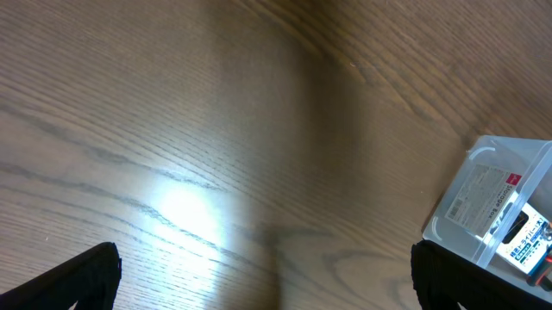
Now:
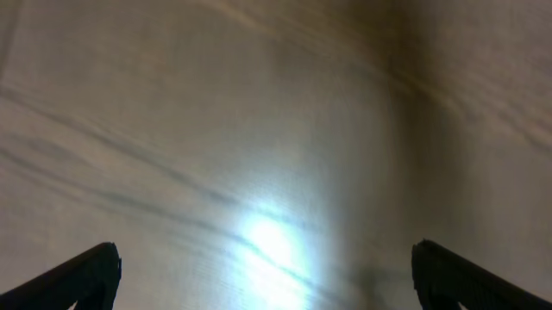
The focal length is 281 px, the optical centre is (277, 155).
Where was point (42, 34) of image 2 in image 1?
out of view
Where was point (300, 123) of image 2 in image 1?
[204, 76]
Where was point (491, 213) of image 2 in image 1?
[379, 172]
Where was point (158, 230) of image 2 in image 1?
[23, 197]
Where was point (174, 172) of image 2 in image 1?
[44, 126]
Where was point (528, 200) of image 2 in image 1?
[408, 160]
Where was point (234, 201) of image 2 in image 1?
[126, 162]
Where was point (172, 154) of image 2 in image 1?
[39, 103]
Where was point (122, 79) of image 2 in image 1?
out of view
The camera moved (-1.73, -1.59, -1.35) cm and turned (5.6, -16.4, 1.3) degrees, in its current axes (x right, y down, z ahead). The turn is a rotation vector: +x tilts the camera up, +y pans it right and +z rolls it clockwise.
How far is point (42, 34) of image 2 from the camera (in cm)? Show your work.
Match in image 1: out of view, so can't triangulate
Estimated depth: about 32.8 cm
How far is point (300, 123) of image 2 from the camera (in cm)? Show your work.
Match in image 1: (204, 76)
Lens distortion: small
Without the rotation = (204, 76) rotated by (-5.6, 16.4, -1.3) degrees = (285, 108)
Parallax in x = 285 - 300 = -15 px
Pixels from centre = 285 - 277 = 8 px
Depth = (focal length * move right - pixels from centre * move ahead) / parallax = (281 * (-1.73) - 8 * (-1.35)) / (-15) = (-486.13 - (-10.8)) / (-15) = -475.33 / (-15) = 31.7 cm
